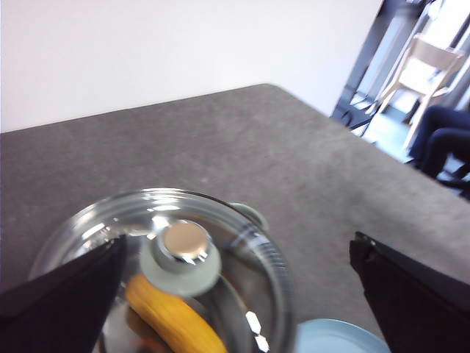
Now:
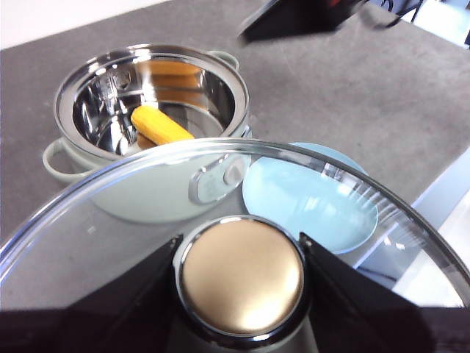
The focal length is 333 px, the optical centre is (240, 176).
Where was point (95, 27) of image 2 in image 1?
[71, 127]
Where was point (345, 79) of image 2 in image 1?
[349, 219]
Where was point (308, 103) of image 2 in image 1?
[318, 249]
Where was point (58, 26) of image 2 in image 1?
[25, 122]
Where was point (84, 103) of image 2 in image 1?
hidden
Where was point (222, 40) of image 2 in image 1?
[218, 159]
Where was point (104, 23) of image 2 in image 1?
[83, 123]
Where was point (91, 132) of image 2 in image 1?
hidden
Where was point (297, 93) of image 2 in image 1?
[305, 235]
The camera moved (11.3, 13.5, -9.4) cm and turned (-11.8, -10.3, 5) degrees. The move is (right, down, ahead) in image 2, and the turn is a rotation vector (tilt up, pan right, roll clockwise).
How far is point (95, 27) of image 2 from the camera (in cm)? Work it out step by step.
In image 1: (71, 127)
Lens distortion: small
Without the rotation = (71, 127) rotated by (11.8, 10.3, -5) degrees = (129, 72)
Parallax in y = 72 - 27 = 45 px
Pixels from centre = 72 - 176 = -104 px
Depth = (focal length * move down - pixels from centre * move ahead) / parallax = (333 * 13.5 - (-104) * (-9.4)) / 45 = (4495.5 - 977.6) / 45 = 3517.9 / 45 = 78.2 cm
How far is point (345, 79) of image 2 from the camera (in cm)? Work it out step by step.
In image 1: (349, 219)
Lens distortion: small
Without the rotation = (349, 219) rotated by (11.8, 10.3, -5) degrees = (421, 138)
Parallax in x = 421 - 345 = 76 px
Pixels from centre = 421 - 240 = 181 px
Depth = (focal length * move right - pixels from centre * move ahead) / parallax = (333 * 11.3 - 181 * (-9.4)) / 76 = (3762.9 - (-1701.4)) / 76 = 5464.3 / 76 = 71.9 cm
